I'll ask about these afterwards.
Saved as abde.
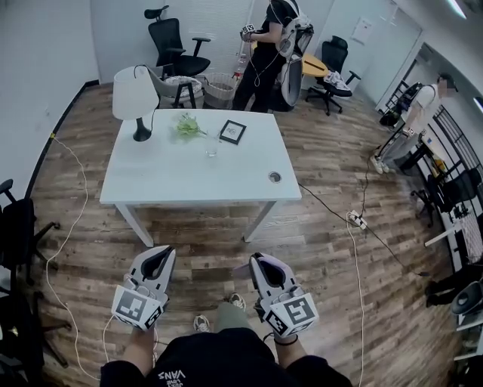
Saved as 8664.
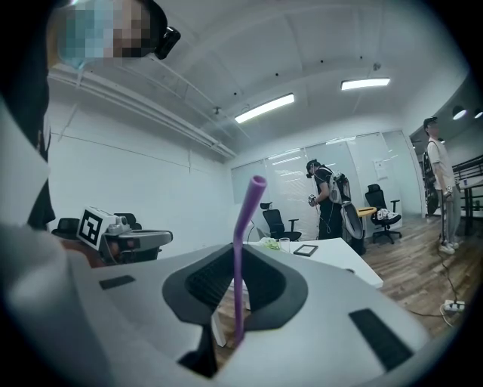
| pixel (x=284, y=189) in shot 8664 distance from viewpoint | 2.7 meters |
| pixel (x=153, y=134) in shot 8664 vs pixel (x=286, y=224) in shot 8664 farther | Pixel (x=286, y=224) in shot 8664 |
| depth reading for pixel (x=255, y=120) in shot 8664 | 3.0 meters |
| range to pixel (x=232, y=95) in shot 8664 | 2.2 meters |
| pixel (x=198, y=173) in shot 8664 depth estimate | 2.7 meters |
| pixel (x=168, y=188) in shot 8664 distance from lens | 2.0 meters |
